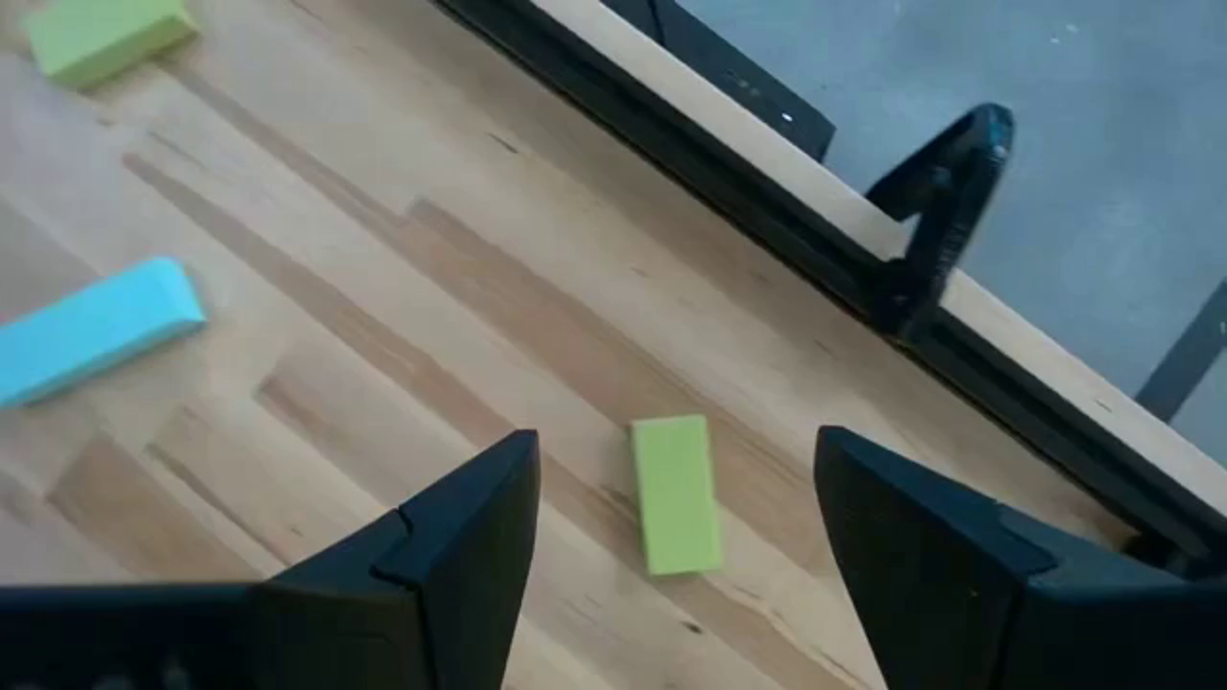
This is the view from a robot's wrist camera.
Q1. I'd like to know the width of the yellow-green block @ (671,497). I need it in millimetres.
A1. 31 millimetres or so.

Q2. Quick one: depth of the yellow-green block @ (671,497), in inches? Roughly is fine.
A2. Looks like 10 inches.

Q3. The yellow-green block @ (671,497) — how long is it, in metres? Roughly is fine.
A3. Looks like 0.06 metres.

